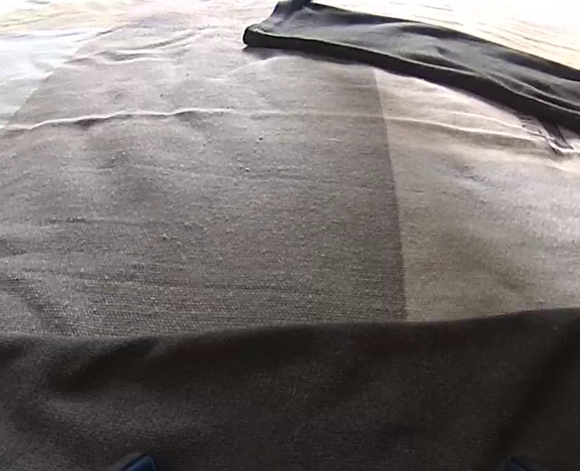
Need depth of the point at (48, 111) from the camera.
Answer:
31.3cm
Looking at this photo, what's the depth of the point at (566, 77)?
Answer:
41.2cm
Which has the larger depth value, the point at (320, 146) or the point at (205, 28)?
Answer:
the point at (205, 28)
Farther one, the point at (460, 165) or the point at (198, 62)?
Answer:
the point at (198, 62)
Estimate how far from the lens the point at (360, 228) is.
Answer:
22.3cm
